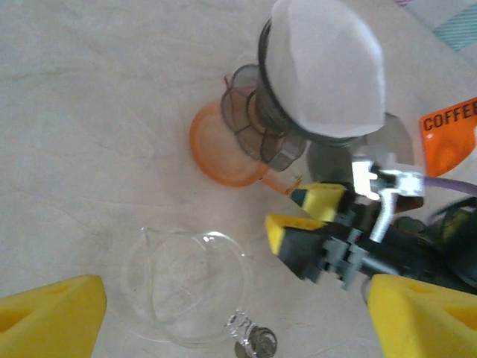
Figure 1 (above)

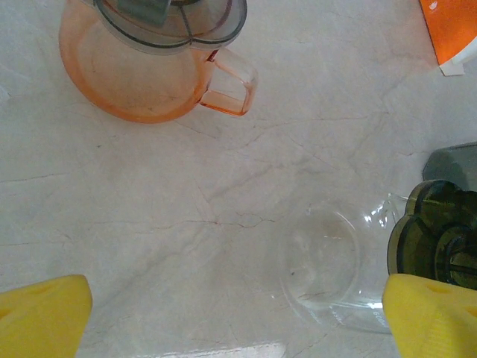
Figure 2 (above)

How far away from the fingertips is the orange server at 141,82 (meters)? 0.179 meters
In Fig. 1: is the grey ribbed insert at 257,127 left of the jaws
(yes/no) No
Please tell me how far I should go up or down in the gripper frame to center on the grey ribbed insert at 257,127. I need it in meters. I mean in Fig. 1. Up: 0.002 meters
